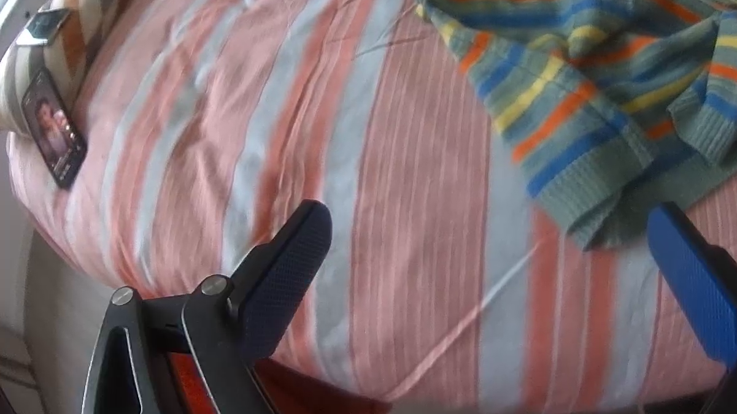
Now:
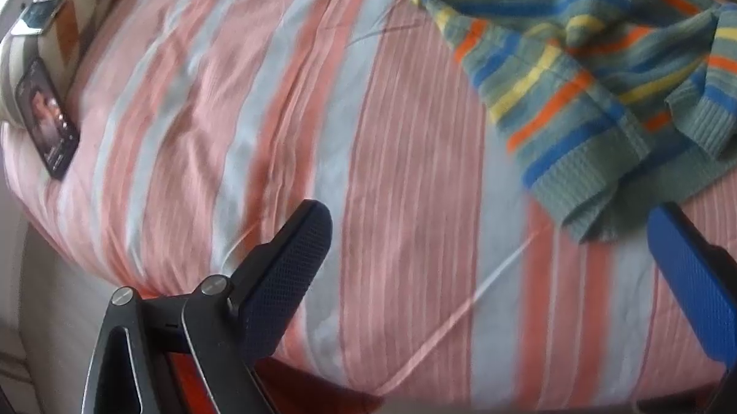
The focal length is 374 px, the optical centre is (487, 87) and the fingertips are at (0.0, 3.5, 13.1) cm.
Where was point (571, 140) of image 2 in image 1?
[575, 150]
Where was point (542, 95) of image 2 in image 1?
[547, 105]
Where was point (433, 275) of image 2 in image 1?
[441, 283]
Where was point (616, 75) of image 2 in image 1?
[619, 84]
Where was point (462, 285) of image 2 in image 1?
[469, 292]
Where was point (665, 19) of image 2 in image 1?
[667, 28]
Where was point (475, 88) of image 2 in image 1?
[480, 99]
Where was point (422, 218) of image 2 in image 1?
[430, 228]
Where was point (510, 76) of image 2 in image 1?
[515, 87]
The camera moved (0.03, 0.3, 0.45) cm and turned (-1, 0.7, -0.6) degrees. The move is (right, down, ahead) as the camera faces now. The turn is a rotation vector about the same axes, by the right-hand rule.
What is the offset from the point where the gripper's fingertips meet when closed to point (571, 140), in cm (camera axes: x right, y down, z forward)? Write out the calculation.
In image 1: (575, 150)
Lens distortion: small
Without the rotation = (575, 150) rotated by (1, -0.7, 0.6) degrees = (569, 144)
Disparity in y = 144 − 140 = 4 px, too small to triangulate
Depth by eye ≈ 19.9 cm
Right of the camera ≈ 4.6 cm
Down from the camera ≈ 2.9 cm
Offset = (right, down, depth) − fingertips = (4.6, 2.9, 19.9) − (0.0, 3.5, 13.1) = (4.6, -0.6, 6.8) cm
Between the fingers? no
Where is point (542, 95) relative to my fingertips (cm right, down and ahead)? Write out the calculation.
In image 1: (547, 105)
Lens distortion: small
Without the rotation = (547, 105) rotated by (1, -0.7, 0.6) degrees = (542, 99)
Disparity in y = 99 − 95 = 4 px, too small to triangulate
Depth by eye ≈ 22.0 cm
Right of the camera = (x − centre x) × depth / focal length = (542 − 487) × 22.0 / 374 = 3.2 cm
Down from the camera = (y − centre y) × depth / focal length = (95 − 87) × 22.0 / 374 = 0.5 cm
Offset = (right, down, depth) − fingertips = (3.2, 0.5, 22.0) − (0.0, 3.5, 13.1) = (3.2, -3.0, 8.9) cm
Between the fingers? no
